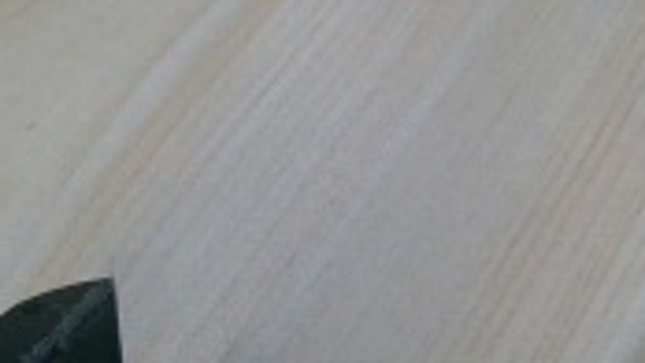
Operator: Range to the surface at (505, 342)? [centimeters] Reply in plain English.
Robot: 11.5 cm or so.
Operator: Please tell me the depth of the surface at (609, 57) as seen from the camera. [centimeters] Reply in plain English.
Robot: The depth is 14.1 cm.
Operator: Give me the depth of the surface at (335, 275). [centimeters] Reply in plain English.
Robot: It's roughly 12.2 cm from the lens.
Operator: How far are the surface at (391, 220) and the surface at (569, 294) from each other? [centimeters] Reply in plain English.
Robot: approx 3.0 cm
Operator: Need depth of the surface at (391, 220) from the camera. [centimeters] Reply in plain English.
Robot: It's 12.7 cm away.
